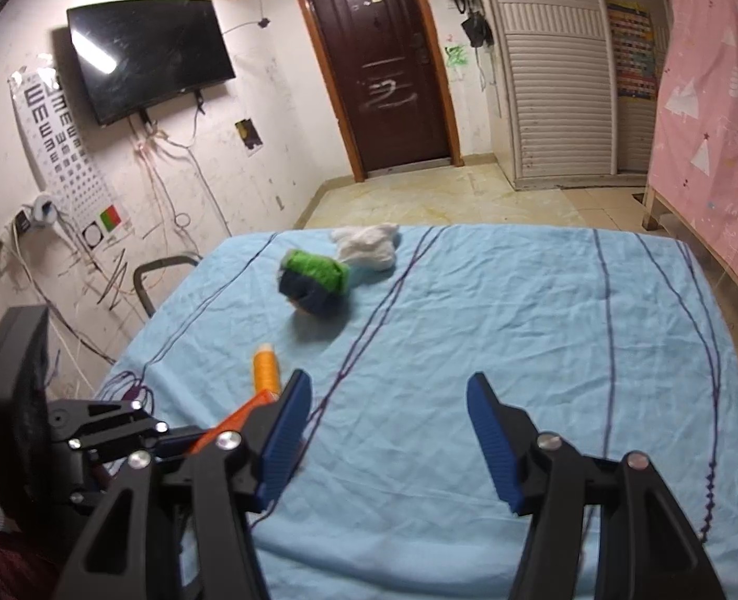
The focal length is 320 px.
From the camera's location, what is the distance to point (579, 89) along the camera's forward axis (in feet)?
4.209

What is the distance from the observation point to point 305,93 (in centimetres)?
211.9

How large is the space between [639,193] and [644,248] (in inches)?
82.99

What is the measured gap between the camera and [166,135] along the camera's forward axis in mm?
1009

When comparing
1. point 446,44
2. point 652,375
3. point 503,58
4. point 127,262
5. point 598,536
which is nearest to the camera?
point 598,536

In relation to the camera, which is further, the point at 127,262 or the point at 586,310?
the point at 127,262

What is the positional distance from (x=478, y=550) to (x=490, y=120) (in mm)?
2534

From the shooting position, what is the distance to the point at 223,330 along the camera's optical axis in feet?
0.926

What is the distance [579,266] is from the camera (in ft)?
0.699

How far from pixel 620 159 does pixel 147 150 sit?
2.629 metres

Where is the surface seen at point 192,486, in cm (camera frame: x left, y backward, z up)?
(4.2, -5.8, -4.3)

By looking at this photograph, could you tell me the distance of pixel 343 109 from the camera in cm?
221.1

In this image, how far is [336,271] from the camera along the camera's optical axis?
0.811ft

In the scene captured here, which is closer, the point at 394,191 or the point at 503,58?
the point at 503,58

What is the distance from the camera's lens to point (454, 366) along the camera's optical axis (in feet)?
0.620

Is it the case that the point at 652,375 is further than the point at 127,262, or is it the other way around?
the point at 127,262

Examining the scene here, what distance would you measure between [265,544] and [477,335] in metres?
0.181

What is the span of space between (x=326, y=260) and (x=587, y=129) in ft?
6.843

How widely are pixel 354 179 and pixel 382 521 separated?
8.862 feet

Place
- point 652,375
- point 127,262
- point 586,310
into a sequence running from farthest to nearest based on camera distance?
1. point 127,262
2. point 586,310
3. point 652,375

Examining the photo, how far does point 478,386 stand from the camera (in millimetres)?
108

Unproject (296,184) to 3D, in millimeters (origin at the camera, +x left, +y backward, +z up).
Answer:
(531, -2199, 834)

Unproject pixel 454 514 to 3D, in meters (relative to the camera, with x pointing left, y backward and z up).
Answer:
(-0.039, -0.124, -0.101)
